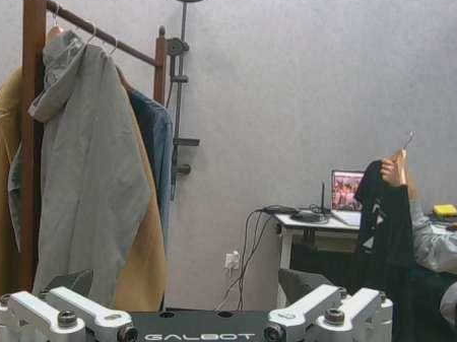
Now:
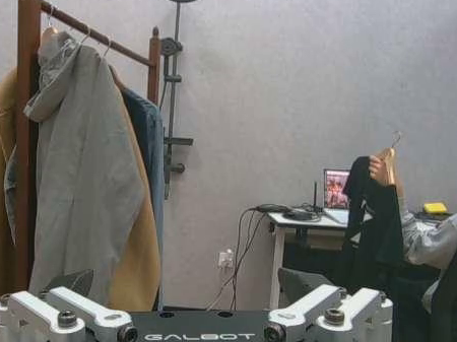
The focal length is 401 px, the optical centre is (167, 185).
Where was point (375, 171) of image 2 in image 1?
[387, 173]
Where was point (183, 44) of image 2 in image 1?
[189, 44]
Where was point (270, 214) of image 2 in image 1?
[277, 216]
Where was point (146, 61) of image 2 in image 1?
[152, 61]
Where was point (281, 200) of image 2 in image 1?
[289, 201]
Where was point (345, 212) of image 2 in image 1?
[354, 214]
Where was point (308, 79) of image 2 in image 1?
[315, 79]
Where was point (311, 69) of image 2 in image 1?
[319, 69]
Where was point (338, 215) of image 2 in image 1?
[347, 217]
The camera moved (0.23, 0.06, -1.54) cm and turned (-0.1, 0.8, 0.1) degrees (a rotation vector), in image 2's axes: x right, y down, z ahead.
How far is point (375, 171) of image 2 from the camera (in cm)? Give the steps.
Same point in image 1: (387, 173)
Lens distortion: small
Corrected for the turn = (387, 173) rotated by (0.1, -0.8, -0.1) degrees = (380, 172)
Shift in x = 380 - 375 = 5 px, too small to triangulate
Depth ≈ 155.7 cm
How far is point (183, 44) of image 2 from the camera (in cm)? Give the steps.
Same point in image 1: (189, 44)
Lens distortion: small
Corrected for the turn = (189, 44) rotated by (0.1, -0.8, -0.1) degrees = (183, 43)
Shift in y = 43 - 44 = -1 px, too small to triangulate
Depth ≈ 244.6 cm
